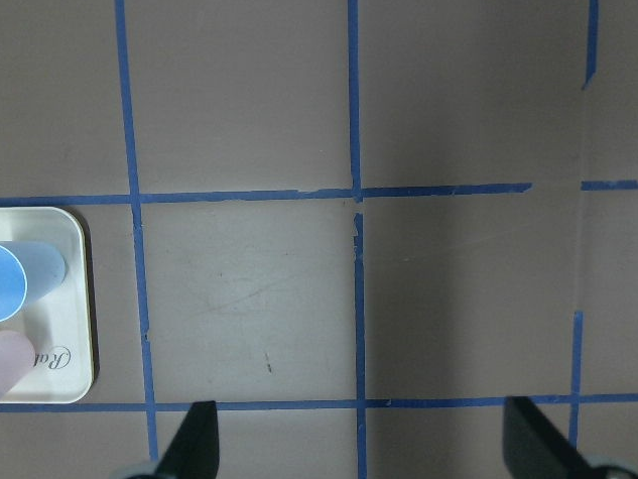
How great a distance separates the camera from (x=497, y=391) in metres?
0.53

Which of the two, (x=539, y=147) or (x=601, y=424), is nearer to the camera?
(x=539, y=147)

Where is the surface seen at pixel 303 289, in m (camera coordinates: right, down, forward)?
(-0.017, 0.056, 0.517)

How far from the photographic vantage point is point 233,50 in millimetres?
486

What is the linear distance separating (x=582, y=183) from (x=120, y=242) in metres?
0.50

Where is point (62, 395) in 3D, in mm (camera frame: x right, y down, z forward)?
(-293, 179, 534)

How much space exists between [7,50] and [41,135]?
0.09m

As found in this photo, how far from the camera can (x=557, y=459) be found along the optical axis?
0.11 metres

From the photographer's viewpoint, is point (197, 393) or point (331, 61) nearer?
point (331, 61)

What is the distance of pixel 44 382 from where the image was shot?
1.750ft

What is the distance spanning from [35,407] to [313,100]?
1.553ft

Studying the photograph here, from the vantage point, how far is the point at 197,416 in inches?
5.24

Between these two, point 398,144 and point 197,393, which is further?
point 197,393

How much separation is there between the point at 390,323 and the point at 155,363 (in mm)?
270

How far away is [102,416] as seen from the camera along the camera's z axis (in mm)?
541

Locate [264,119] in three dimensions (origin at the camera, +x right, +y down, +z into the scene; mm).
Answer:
(-57, -127, 494)

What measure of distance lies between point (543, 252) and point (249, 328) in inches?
13.11

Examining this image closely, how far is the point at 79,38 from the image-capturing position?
488mm

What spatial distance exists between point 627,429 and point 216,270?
50.1 centimetres

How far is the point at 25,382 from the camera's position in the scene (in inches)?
21.03

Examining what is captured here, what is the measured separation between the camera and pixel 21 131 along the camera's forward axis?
50.2cm
